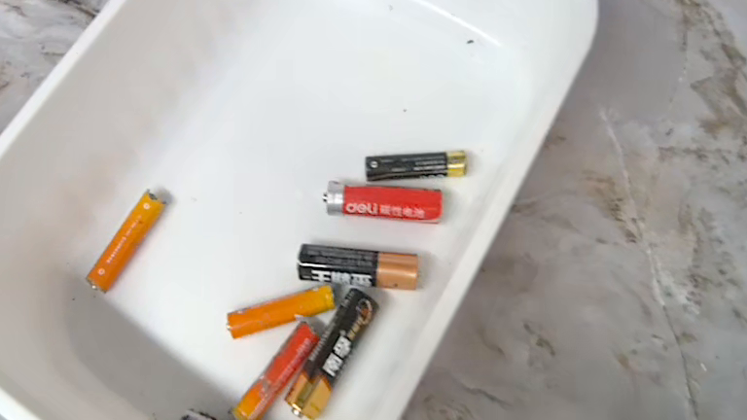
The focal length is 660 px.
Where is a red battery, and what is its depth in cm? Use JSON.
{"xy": [348, 200], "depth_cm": 27.6}
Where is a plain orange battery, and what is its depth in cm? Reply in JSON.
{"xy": [296, 351], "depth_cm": 25.5}
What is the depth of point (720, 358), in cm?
25.7
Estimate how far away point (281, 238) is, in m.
0.281
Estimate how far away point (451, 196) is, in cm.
28.3
